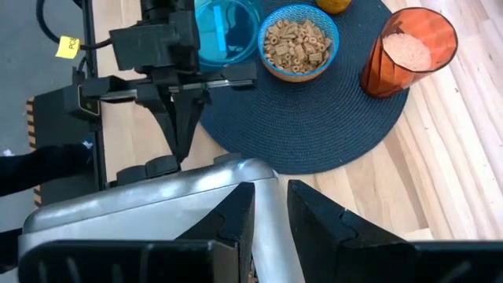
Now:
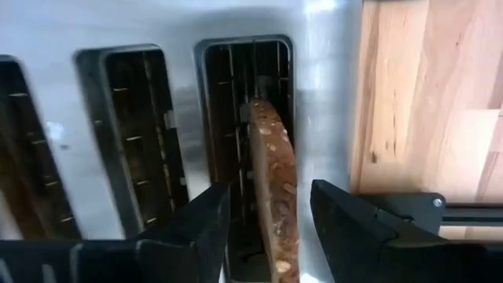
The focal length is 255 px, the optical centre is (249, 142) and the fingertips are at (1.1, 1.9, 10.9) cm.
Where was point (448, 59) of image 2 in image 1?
[373, 198]
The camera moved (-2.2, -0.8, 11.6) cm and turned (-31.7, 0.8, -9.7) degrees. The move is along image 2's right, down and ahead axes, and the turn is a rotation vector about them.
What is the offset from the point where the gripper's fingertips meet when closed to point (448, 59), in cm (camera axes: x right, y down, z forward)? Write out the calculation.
Same point in image 1: (373, 198)
Lens distortion: small
Corrected for the turn = (373, 198) rotated by (31.7, -0.8, 9.7) degrees = (371, 74)
Parallax in x = 371 - 448 = -77 px
Pixels from centre = 371 - 249 = 122 px
Depth = (focal length * move right - pixels from centre * move ahead) / parallax = (255 * (-2.2) - 122 * 11.6) / (-77) = (-561 - 1415.2) / (-77) = -1976.2 / (-77) = 25.7 cm
Right of the camera ~ 20.3 cm
Down from the camera ~ -8.5 cm
Offset = (right, down, depth) - fingertips = (20.3, -8.5, 25.7) - (1.1, 1.9, 10.9) = (19.2, -10.4, 14.8) cm
Would the fingertips close on that exact spot? no
